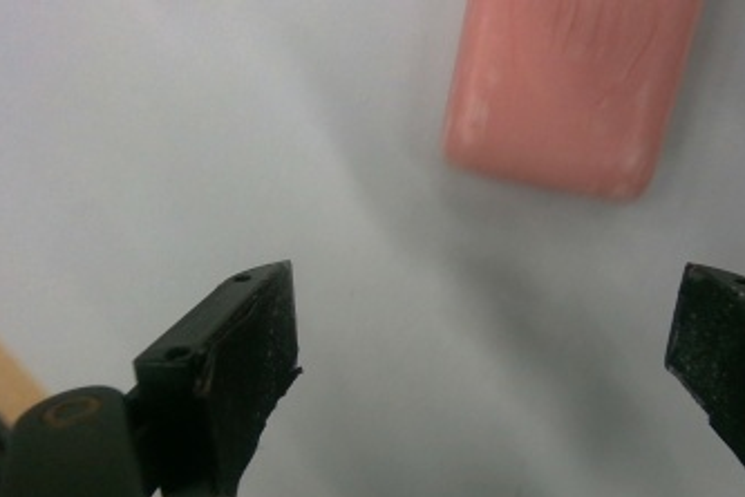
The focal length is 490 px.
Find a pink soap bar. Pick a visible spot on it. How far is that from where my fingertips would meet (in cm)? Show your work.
Where the fingertips would meet: at (471, 296), depth ≈ 11.2 cm
Pink soap bar: at (571, 63), depth ≈ 10.8 cm
Ahead = object depth - fingertip depth = 10.8 - 11.2 = -0.4 cm
Right of the fingertips ≈ 2.2 cm
Down from the fingertips ≈ -5.2 cm
Straight-line distance = sqrt(ahead^2 + right^2 + down^2) = sqrt((-0.4)^2 + 2.2^2 + (-5.2)^2) = 5.7 cm
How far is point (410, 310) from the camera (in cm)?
15.7
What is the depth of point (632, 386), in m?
0.156
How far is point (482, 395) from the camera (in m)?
0.162
